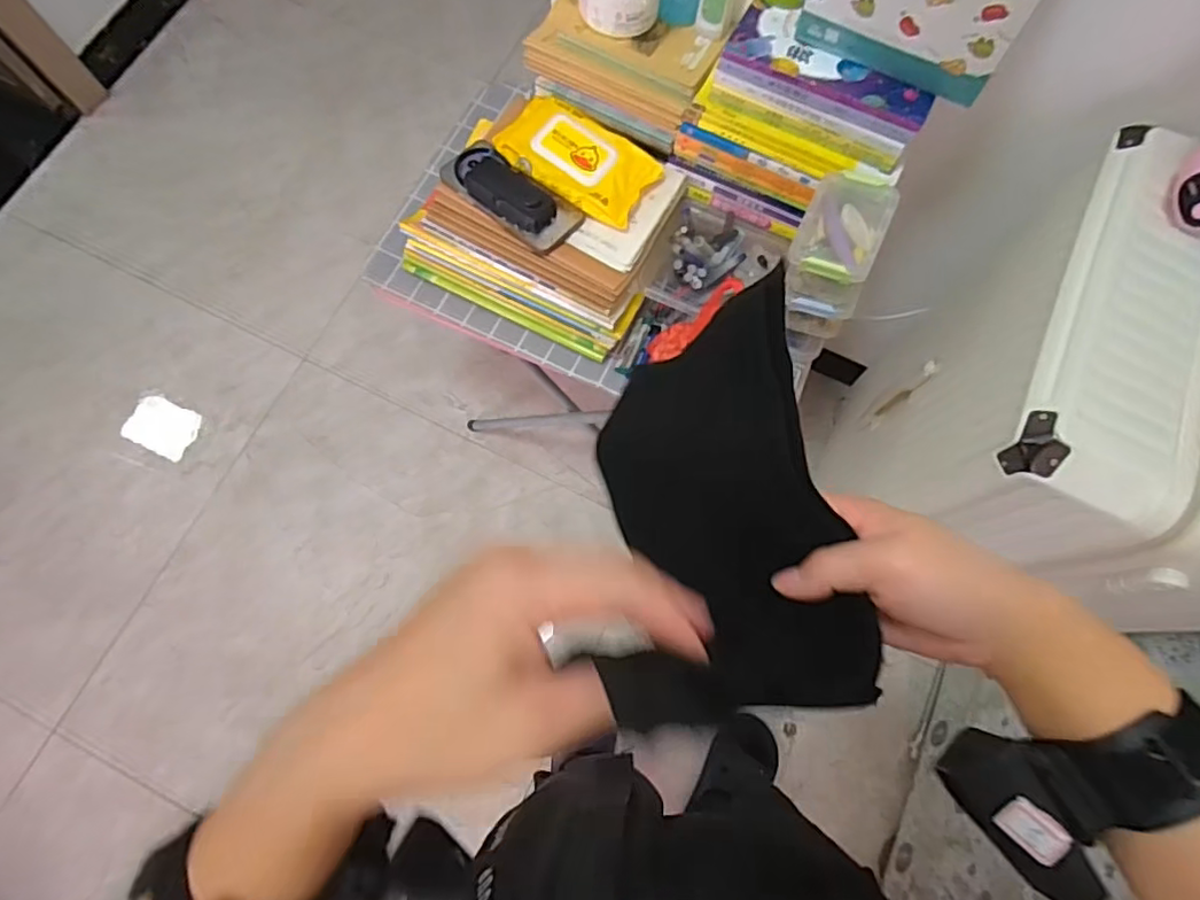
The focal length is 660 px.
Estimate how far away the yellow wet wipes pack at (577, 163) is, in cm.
79.5
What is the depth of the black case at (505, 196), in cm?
78.0
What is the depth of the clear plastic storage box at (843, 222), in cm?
69.3
